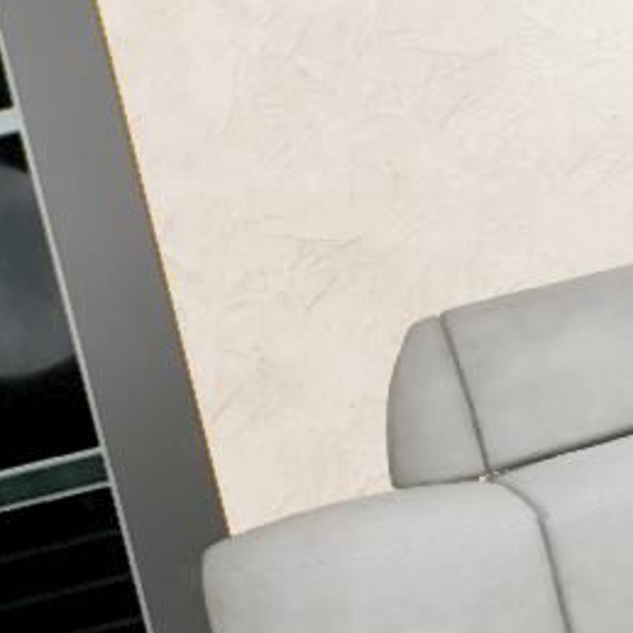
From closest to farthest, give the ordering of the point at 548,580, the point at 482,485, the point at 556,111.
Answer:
the point at 548,580 → the point at 482,485 → the point at 556,111

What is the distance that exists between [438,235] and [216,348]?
77 cm

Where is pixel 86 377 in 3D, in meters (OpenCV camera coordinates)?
(-0.71, 0.21, 2.52)

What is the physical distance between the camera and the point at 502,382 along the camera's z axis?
6.98 feet

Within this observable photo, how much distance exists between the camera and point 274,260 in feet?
8.17

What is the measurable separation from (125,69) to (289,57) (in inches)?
19.8

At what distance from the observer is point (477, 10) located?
101 inches

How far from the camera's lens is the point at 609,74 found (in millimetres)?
2515

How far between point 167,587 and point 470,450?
102 cm

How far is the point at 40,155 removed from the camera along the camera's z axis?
254 cm

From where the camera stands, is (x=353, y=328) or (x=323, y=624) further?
(x=353, y=328)

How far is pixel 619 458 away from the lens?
5.48 ft

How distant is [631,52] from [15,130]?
194 centimetres

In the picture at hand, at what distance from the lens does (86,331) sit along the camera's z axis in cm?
246

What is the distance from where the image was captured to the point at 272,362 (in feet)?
8.03

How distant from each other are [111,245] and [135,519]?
0.84 meters

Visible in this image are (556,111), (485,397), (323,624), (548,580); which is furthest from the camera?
(556,111)

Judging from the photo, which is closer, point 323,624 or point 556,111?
point 323,624

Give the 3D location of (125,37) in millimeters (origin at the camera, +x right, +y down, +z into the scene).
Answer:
(-570, -828, 2610)

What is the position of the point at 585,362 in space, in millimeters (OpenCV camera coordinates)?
(751, 137, 2121)

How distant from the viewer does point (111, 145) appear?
2536 millimetres

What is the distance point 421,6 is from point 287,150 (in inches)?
24.2
